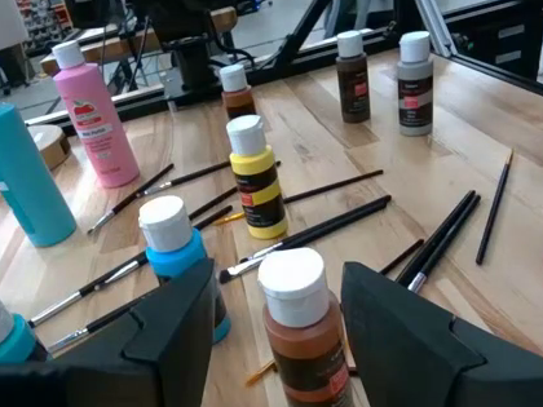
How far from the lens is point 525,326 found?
235 mm

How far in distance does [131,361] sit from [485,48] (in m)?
0.855

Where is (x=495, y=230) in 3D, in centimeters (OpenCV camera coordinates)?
(15.6, 1.9, 30.0)

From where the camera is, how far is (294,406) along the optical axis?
201 millimetres

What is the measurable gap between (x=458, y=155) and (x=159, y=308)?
37.0 cm

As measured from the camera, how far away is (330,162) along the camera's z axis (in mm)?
427

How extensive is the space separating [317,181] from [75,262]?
0.234 m

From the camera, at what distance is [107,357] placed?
58 millimetres

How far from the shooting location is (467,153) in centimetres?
38.9

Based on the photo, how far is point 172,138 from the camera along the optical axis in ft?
1.923

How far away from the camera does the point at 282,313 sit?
0.564 ft

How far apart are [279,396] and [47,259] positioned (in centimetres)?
26.7

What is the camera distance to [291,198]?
1.242ft

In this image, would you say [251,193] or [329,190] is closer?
[251,193]

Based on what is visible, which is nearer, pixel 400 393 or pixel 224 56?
pixel 400 393

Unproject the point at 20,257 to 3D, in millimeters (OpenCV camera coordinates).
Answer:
(-243, 52, 386)

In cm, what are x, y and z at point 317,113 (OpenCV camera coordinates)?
(5.7, -11.5, 54.2)

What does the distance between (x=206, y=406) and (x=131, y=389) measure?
0.201 meters

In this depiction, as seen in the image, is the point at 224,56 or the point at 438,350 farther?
the point at 224,56

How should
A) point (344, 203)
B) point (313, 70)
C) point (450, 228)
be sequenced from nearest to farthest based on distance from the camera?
point (450, 228) < point (344, 203) < point (313, 70)

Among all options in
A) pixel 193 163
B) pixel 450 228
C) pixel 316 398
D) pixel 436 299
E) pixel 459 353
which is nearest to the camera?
pixel 459 353

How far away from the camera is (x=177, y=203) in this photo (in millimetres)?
237

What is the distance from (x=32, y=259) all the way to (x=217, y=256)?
0.190m
